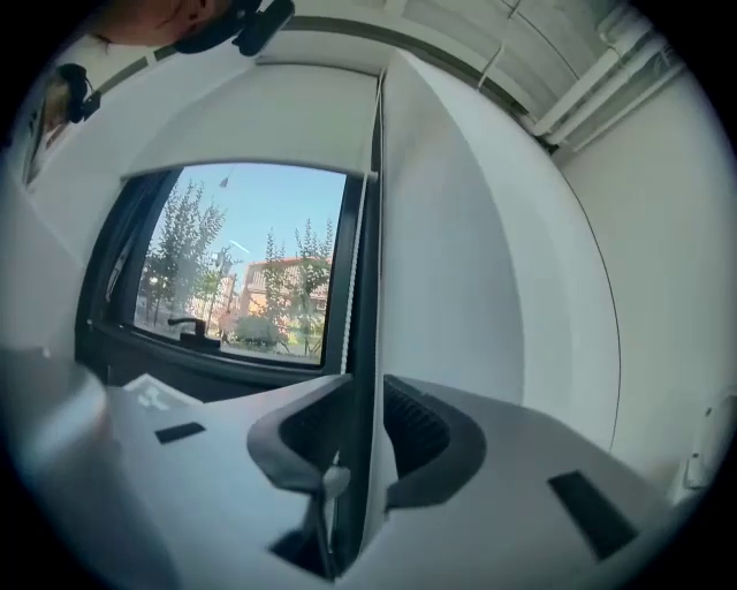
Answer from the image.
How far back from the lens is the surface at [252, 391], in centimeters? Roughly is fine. 24 centimeters from the camera.
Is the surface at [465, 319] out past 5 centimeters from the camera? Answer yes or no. yes
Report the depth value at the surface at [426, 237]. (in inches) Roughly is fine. Approximately 7 inches.
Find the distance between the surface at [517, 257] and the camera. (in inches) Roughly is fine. It's about 3 inches away.
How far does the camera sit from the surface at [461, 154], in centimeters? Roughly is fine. Around 11 centimeters.
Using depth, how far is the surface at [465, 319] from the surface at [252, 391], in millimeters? About 337 millimeters.
